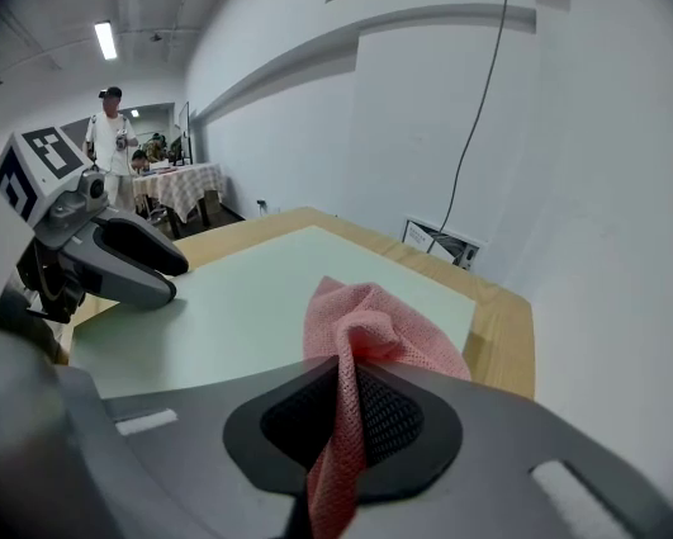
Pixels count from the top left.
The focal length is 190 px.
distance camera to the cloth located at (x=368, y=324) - 113 mm
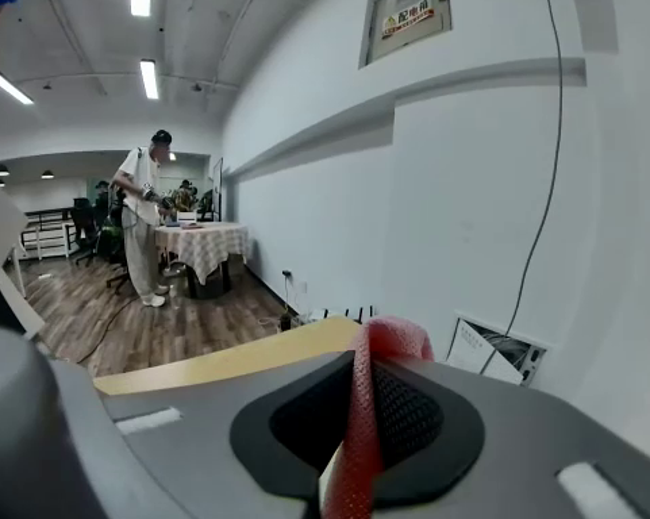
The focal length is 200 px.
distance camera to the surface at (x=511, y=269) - 414 mm
